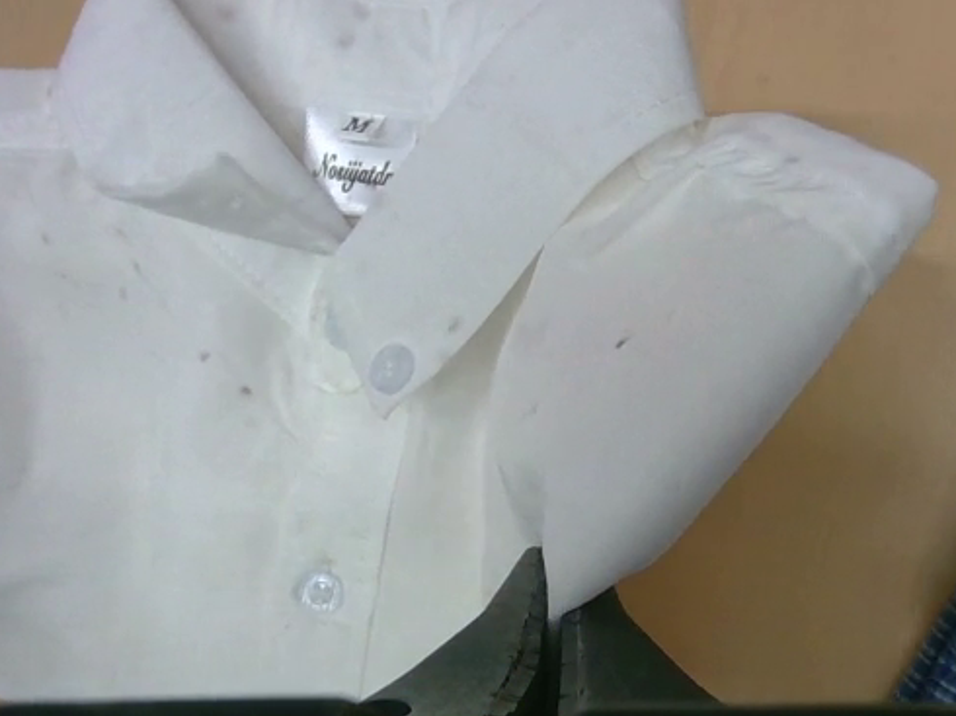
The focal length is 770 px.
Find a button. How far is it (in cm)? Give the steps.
Pixel: (389, 373)
Edges: (381, 390), (403, 345)
Apparent span = √((403 - 381)² + (390 - 345)²) = 50 px
Real span ≈ 1.2 cm
Distance = focal length · real span / apparent span = 770 · 1.2 / 50 = 18.5 cm
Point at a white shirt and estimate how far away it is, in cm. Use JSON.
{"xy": [133, 500], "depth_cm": 21.2}
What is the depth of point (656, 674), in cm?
8.5
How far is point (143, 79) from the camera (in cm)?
19.4
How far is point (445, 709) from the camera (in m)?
0.074
